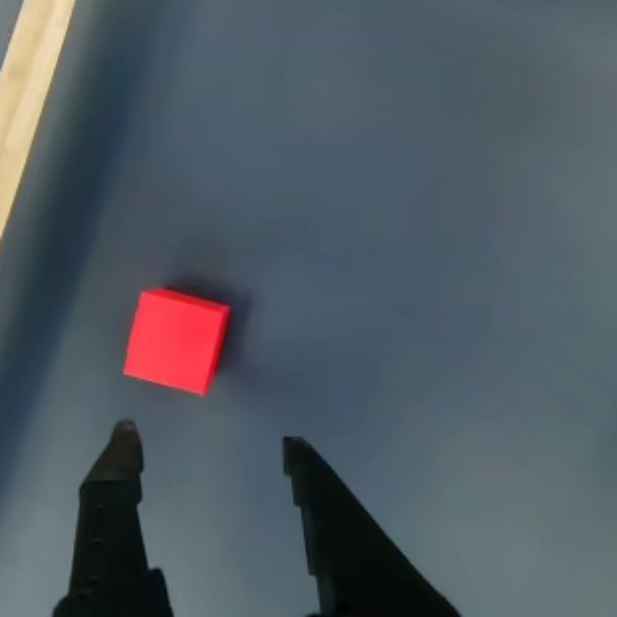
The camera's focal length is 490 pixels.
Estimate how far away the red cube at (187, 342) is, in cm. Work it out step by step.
Actual span ≈ 3.3 cm
Edge pixels: (131, 328), (219, 351)
Span in pixels = √((219 − 131)² + (351 − 328)²) = 91 px
Depth = focal length × actual span / span in pixels = 490 × 3.3 / 91 = 17.8 cm
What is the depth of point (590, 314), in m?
0.18
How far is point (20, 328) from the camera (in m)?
0.20
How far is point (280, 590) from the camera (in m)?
0.20
